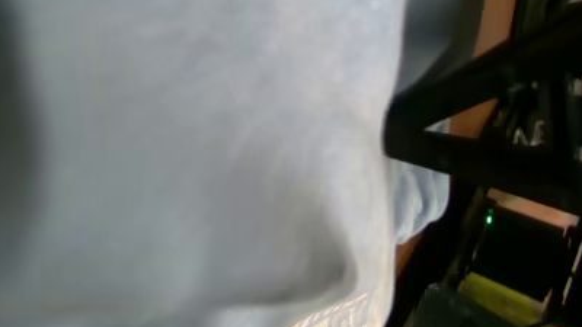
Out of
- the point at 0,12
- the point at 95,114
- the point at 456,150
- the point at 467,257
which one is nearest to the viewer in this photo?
the point at 0,12

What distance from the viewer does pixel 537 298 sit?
37.8 centimetres

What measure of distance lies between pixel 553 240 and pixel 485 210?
5.0cm

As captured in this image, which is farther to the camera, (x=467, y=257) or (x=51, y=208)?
(x=467, y=257)

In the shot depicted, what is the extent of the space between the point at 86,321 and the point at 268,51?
8.3 centimetres

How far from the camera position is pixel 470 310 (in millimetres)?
85

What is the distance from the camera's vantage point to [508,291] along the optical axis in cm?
38.8

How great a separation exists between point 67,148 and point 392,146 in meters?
0.13

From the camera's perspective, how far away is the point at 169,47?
10.4 cm

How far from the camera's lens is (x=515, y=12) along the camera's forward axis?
0.40 m

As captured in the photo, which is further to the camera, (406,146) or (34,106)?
(406,146)

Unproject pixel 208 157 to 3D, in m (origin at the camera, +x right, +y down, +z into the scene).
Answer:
(-0.022, -0.002, 0.126)

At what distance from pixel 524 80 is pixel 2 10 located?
0.15 m

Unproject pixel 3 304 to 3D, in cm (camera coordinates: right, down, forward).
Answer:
(-5.2, 2.6, 8.1)

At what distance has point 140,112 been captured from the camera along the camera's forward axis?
0.336 ft

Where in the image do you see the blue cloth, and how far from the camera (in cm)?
(125,89), 9.7 cm

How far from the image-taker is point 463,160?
173 millimetres

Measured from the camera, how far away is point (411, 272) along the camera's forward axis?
377 mm
